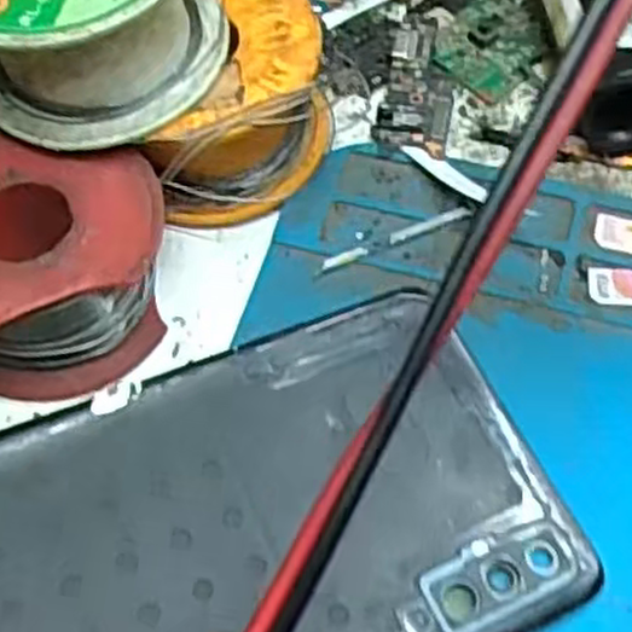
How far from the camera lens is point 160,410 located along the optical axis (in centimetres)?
17.8

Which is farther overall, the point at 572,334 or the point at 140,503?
the point at 572,334

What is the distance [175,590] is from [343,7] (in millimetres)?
152

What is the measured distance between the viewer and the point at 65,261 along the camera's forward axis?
0.591 feet

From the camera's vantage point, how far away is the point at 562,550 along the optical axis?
6.77 inches

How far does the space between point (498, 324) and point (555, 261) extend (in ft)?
0.070

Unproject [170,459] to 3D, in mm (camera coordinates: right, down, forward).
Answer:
(-27, 27, 173)

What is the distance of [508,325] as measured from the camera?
197 millimetres

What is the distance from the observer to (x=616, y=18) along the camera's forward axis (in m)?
0.137

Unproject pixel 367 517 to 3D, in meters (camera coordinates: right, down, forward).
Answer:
(0.010, 0.037, 0.172)

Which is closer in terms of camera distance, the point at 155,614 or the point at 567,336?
the point at 155,614

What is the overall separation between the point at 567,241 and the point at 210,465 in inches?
3.68

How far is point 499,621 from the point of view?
16.4cm

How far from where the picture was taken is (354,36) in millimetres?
235

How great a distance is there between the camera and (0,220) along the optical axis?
0.608 ft

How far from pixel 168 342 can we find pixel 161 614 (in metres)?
0.061

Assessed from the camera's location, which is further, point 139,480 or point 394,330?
point 394,330

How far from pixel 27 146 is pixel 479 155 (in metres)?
0.101

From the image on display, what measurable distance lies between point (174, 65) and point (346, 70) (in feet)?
0.171

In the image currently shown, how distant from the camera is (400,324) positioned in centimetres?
19.5

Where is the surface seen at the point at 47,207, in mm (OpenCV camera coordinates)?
(-52, -21, 186)
